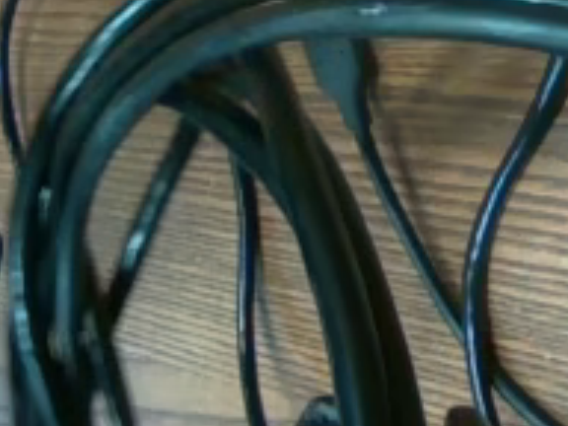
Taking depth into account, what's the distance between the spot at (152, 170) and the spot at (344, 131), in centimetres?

8.1 centimetres

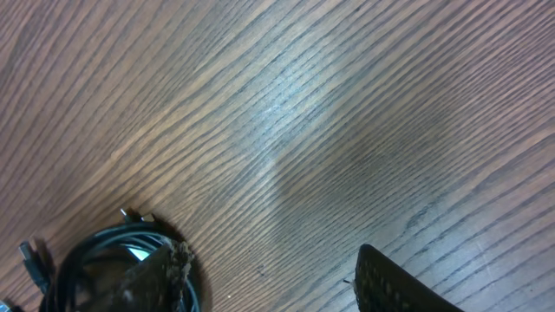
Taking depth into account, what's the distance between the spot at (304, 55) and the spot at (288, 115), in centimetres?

4.0 centimetres

